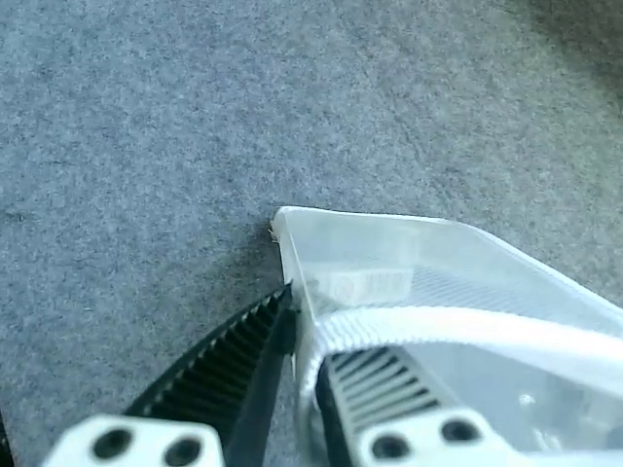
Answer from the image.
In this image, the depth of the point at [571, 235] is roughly 32.6 centimetres.
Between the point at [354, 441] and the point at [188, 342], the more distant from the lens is the point at [188, 342].
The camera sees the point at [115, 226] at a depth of 29.4 centimetres.
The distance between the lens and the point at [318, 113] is 34.0 centimetres.
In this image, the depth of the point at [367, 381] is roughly 9.3 centimetres.
